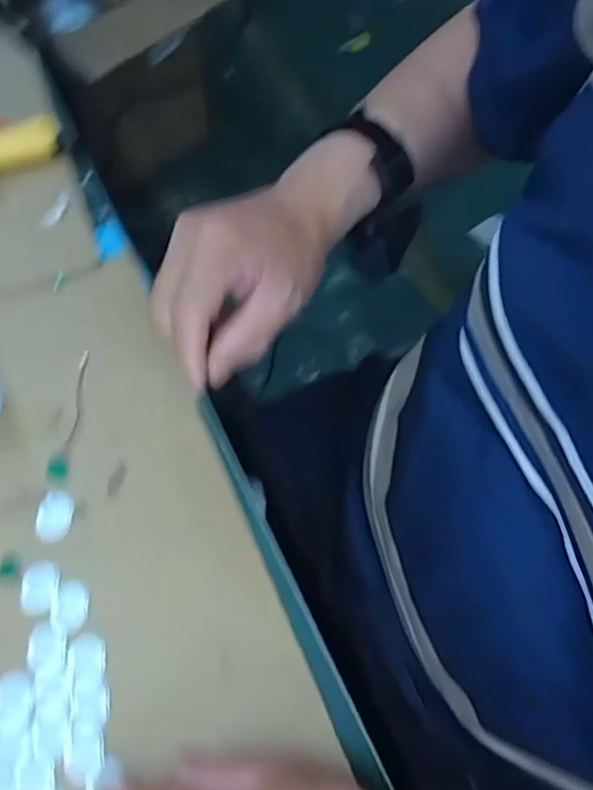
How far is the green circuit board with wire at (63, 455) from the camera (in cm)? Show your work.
Edges: (89, 353), (54, 482)
Real size ≈ 9.5 cm
Apparent size = √((89 - 54)² + (482 - 353)²) = 134 px
Focal length ≈ 600 px
Depth = focal length × real size / apparent size = 600 × 9.5 / 134 = 42.5 cm
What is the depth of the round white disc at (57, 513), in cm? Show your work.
Edges: (55, 490), (55, 541)
Real size ≈ 3.5 cm
Apparent size = 541 - 490 = 51 px
Depth = focal length × real size / apparent size = 600 × 3.5 / 51 = 41.2 cm
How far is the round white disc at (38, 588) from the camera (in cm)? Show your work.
Edges: (40, 562), (40, 614)
Real size ≈ 3.4 cm
Apparent size = 614 - 562 = 52 px
Depth = focal length × real size / apparent size = 600 × 3.4 / 52 = 39.2 cm
